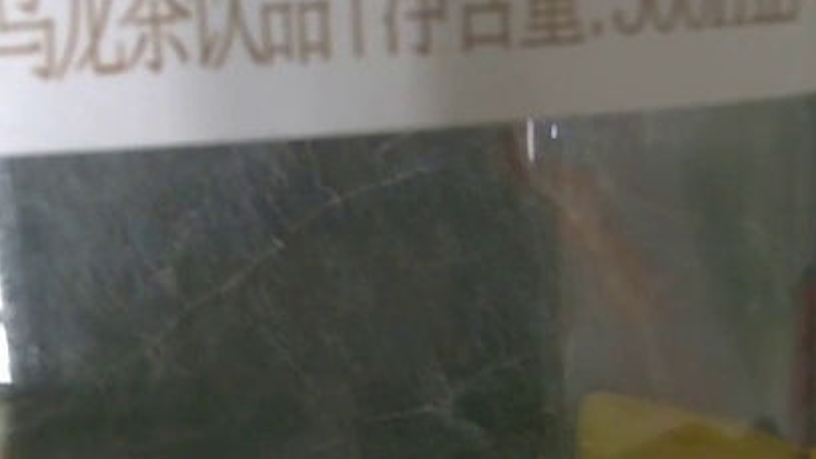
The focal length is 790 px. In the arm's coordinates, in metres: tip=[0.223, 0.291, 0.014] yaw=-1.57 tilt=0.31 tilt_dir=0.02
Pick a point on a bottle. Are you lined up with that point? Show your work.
Bottle: at (201, 327)
Where the gripper would land: (299, 426)
Error right in the image: about -0.012 m
Error up in the image: about 0.012 m
Image right, in the arm's axes = (cos(yaw), sin(yaw)) = (cos(-1.57), sin(-1.57)) = (0.001, -1.000)
Image up, in the arm's axes = (-sin(yaw), cos(yaw)) = (1.000, 0.001)
Move = error right * image right + error up * image up = -0.012 * (0.001, -1.000) + 0.012 * (1.000, 0.001) = (0.012, 0.012) m
New position = tip + move = (0.223, 0.291) + (0.012, 0.012) = (0.235, 0.303) m
Distance to move = sqrt(0.012^2 + 0.012^2) = 0.017 m
Lined up (within 0.02 m)? 0.017 < 0.02, so yes
